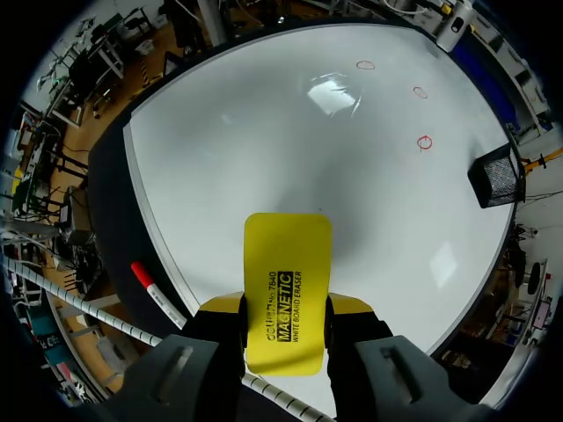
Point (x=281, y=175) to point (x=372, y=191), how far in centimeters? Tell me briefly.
About 9.8 centimetres.
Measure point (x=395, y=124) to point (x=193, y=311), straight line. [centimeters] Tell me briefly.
Best guess: 33.6 centimetres.
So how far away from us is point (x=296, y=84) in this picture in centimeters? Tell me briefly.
About 19.9 centimetres from the camera.
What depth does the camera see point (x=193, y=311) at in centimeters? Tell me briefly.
The camera is 16.7 centimetres from point (x=193, y=311).
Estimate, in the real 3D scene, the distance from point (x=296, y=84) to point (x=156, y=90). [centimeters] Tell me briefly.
Looks like 24.5 centimetres.
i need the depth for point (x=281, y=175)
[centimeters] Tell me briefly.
I'd say 18.4 centimetres.
